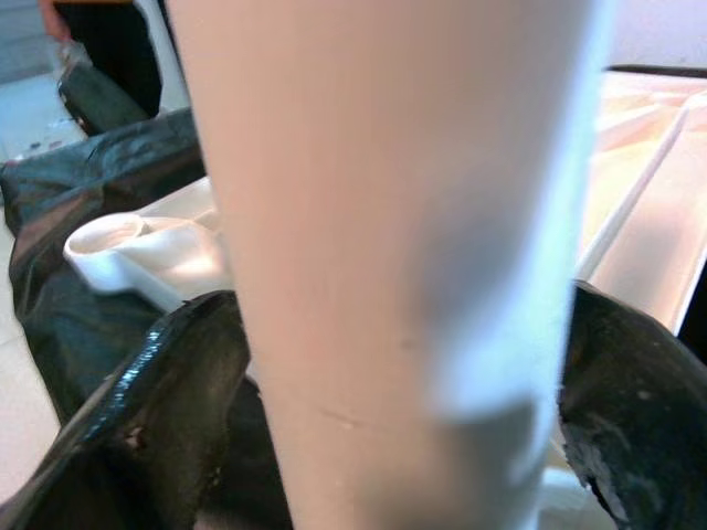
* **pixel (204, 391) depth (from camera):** 7.4 centimetres
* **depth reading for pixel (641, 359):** 6.5 centimetres
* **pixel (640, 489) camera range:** 6.4 centimetres
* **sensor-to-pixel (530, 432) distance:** 7.2 centimetres
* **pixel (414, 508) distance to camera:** 6.9 centimetres
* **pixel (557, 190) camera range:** 6.0 centimetres
